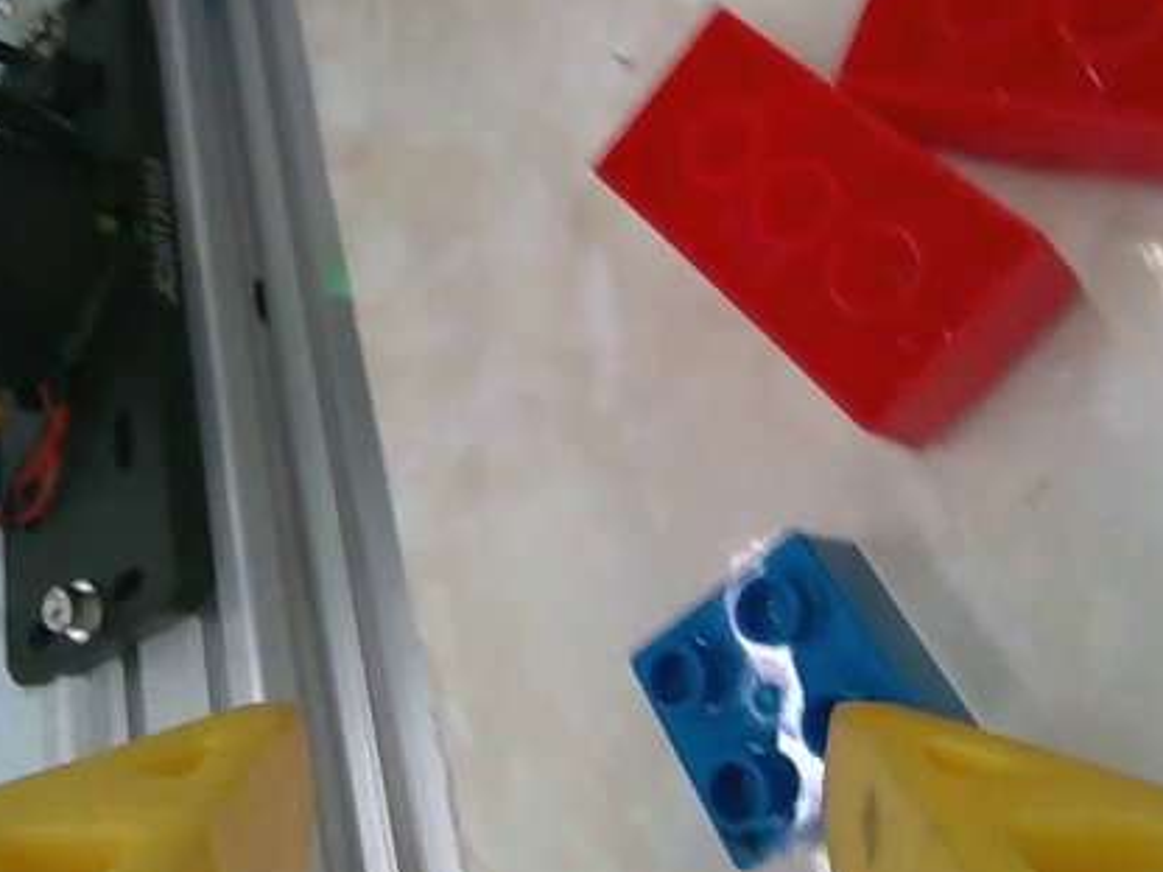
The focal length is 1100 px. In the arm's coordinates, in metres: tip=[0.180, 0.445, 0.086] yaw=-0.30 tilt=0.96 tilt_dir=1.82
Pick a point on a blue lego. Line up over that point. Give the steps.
Blue lego: at (745, 680)
Where the gripper would land: (823, 746)
Gap right in the picture: about -0.011 m
Gap up in the picture: about 0.008 m
Picture right, in the arm's axes = (cos(yaw), sin(yaw)) = (cos(-0.30), sin(-0.30)) = (0.955, -0.296)
Picture up, in the arm's axes = (-sin(yaw), cos(yaw)) = (0.296, 0.955)
Move = gap right * picture right + gap up * picture up = -0.011 * (0.955, -0.296) + 0.008 * (0.296, 0.955) = (-0.008, 0.011) m
New position = tip + move = (0.180, 0.445) + (-0.008, 0.011) = (0.172, 0.456) m
Distance to move = sqrt((-0.008)^2 + 0.011^2) = 0.014 m
Lined up before the move (within 0.02 m)? 0.014 < 0.02, so yes
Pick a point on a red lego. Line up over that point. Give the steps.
Red lego: at (870, 261)
Where the gripper would land: (823, 746)
Gap right in the picture: about 0.013 m
Gap up in the picture: about 0.059 m
Picture right, in the arm's axes = (cos(yaw), sin(yaw)) = (cos(-0.30), sin(-0.30)) = (0.955, -0.296)
Picture up, in the arm's axes = (-sin(yaw), cos(yaw)) = (0.296, 0.955)
Move = gap right * picture right + gap up * picture up = 0.013 * (0.955, -0.296) + 0.059 * (0.296, 0.955) = (0.030, 0.052) m
New position = tip + move = (0.180, 0.445) + (0.030, 0.052) = (0.210, 0.497) m
Distance to move = sqrt(0.030^2 + 0.052^2) = 0.060 m
Lined up before the move (within 0.02 m)? 0.060 >= 0.02, so no
